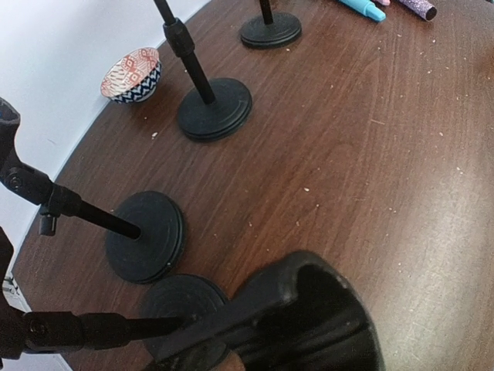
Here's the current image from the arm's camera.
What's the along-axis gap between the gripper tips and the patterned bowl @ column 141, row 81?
31.5 centimeters
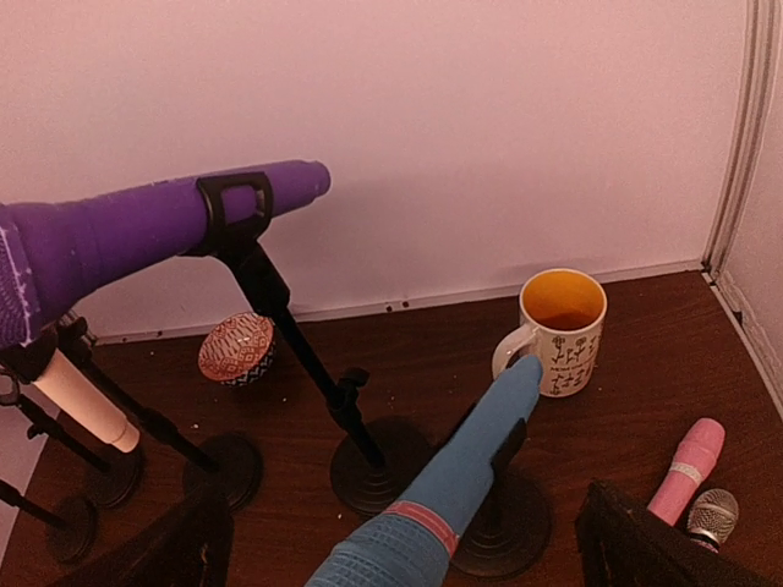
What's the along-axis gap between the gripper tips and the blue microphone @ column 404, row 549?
2.1 centimeters
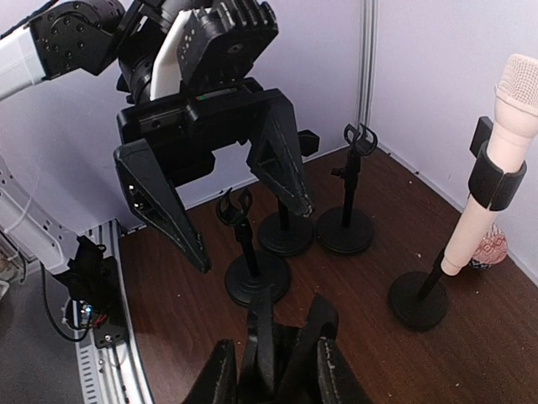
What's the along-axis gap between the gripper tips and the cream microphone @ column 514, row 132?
9.5 centimeters
